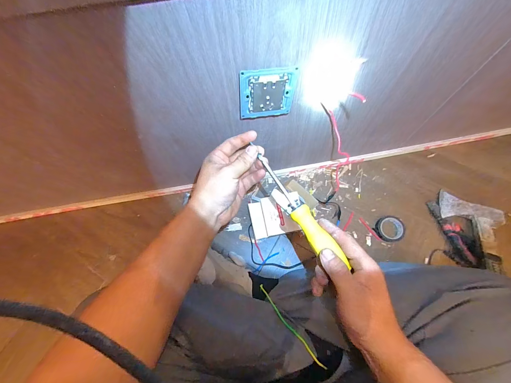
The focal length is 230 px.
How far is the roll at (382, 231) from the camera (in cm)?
58.0
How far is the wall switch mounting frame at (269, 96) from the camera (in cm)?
34.9
